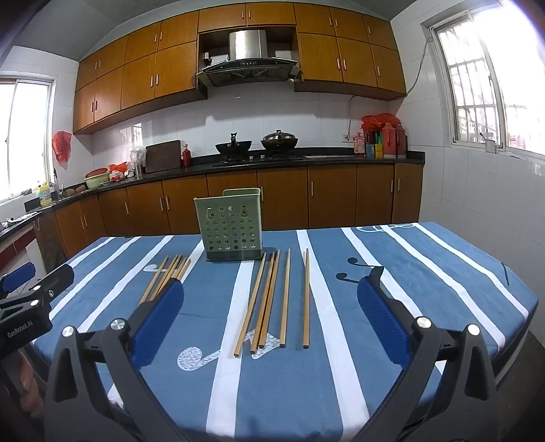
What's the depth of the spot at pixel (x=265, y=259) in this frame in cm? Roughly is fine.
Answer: 44 cm
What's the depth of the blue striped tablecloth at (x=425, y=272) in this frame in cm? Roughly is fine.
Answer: 33 cm
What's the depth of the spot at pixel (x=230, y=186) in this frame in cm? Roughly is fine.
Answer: 153 cm
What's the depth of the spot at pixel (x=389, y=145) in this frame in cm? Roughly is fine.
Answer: 166 cm
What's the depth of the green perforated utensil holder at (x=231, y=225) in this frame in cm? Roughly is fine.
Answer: 42 cm
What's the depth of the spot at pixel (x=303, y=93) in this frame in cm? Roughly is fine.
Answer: 183 cm
